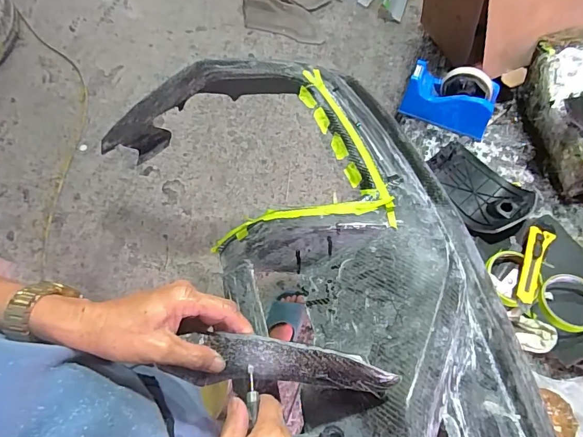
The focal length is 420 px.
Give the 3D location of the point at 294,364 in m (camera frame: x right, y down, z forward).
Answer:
(0.004, 0.132, 0.372)

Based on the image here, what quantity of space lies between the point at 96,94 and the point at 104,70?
0.137 meters

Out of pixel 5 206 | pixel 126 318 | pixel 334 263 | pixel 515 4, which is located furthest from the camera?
pixel 5 206

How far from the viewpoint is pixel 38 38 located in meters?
2.030

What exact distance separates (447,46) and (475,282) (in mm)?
541

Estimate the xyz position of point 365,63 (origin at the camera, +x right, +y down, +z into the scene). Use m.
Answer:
(0.331, -0.670, 1.812)

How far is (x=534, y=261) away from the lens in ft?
1.945

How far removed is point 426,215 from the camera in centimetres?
52.2

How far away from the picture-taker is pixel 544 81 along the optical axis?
2.229 ft

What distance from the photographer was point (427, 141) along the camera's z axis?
2.435 ft

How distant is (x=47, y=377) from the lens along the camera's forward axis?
31.9cm

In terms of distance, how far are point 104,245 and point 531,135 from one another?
4.565 ft

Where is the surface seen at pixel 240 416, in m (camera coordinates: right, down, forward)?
(-0.040, 0.161, 0.335)

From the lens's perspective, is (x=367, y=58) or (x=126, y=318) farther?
(x=367, y=58)

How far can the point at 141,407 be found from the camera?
37.9 centimetres

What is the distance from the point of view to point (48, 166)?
1.707 meters

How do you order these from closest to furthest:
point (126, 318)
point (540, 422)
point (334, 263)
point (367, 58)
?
point (126, 318) → point (540, 422) → point (334, 263) → point (367, 58)

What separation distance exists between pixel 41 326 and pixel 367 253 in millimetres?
341

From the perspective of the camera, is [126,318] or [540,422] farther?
[540,422]

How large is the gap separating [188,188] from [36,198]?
552 millimetres

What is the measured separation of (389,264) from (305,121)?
130.2cm

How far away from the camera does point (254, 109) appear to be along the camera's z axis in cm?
175.9

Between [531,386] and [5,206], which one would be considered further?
[5,206]
